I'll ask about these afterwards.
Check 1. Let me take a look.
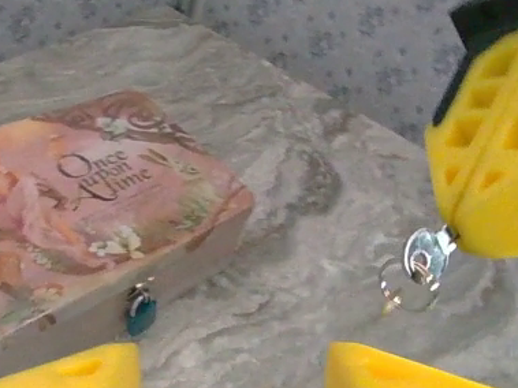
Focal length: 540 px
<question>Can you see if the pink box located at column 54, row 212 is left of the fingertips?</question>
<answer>Yep</answer>
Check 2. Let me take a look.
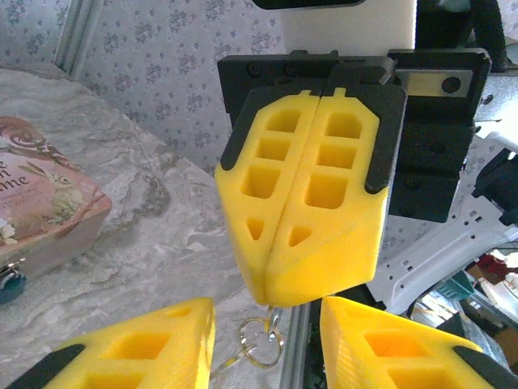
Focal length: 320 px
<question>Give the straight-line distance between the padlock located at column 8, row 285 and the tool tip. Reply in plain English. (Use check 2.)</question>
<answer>Straight-line range from the fingertips to the padlock located at column 8, row 285: 32.3 centimeters.</answer>
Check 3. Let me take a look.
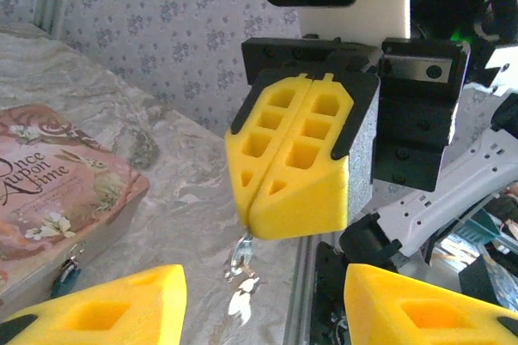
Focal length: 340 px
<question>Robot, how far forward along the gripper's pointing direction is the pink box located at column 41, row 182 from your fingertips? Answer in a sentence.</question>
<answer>To be level with the pink box located at column 41, row 182, the gripper must still advance 21.4 centimeters.</answer>
